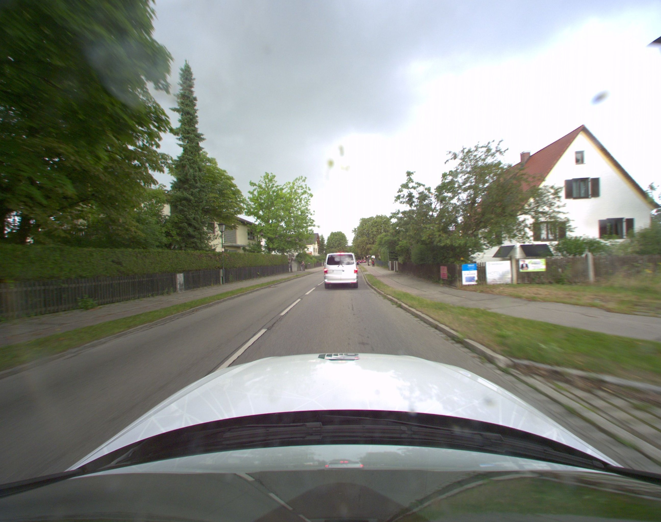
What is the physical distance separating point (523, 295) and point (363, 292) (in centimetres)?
615

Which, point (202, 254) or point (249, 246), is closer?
point (202, 254)

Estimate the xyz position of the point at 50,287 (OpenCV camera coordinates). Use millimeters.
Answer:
(-8792, 842, 7633)

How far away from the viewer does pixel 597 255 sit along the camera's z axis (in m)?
10.3

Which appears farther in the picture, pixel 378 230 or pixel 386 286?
pixel 378 230

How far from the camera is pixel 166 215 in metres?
18.8

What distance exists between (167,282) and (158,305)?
3.39m

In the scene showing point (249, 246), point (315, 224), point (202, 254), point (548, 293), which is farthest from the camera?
point (315, 224)

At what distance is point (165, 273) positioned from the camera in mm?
12269

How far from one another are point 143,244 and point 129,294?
2.87 meters

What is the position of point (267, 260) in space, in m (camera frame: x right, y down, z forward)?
(-6.92, 0.13, 25.24)

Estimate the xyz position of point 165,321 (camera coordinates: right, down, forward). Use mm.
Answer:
(-4944, 1796, 7227)

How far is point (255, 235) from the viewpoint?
29.4 m

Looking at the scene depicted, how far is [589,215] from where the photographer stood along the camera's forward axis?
53.2 feet

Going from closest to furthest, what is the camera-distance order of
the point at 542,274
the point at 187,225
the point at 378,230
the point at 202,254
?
the point at 542,274, the point at 202,254, the point at 187,225, the point at 378,230

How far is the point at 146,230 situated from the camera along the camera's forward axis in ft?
39.9

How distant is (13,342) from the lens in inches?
202

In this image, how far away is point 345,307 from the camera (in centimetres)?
797

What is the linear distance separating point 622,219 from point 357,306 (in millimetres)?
20236

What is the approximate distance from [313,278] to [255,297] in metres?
10.9

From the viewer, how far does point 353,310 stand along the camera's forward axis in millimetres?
7479

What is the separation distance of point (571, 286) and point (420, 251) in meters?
7.72

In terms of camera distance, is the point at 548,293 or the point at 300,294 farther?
the point at 300,294
